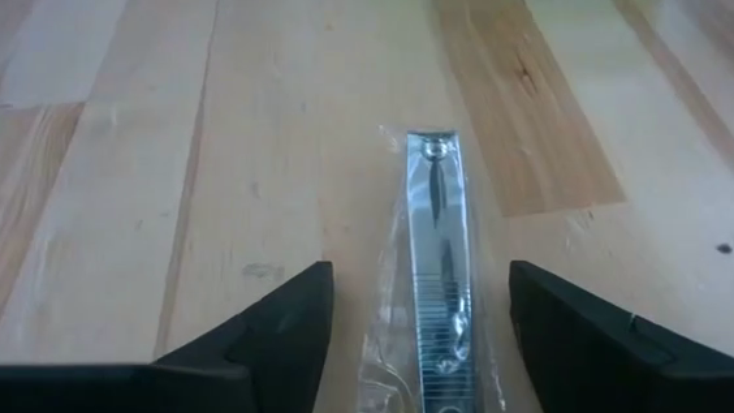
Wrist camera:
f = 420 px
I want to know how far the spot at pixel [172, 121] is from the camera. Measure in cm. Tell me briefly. It's about 15.3 cm away.
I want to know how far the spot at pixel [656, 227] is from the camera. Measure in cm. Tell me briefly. It's about 11.4 cm away.
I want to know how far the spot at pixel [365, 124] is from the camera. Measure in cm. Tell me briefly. It's about 14.4 cm away.
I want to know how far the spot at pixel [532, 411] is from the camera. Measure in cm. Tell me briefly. It's about 9.3 cm away.
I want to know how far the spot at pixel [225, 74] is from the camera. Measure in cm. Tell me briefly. It's about 16.4 cm away.
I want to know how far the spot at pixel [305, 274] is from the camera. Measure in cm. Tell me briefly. It's about 9.5 cm away.
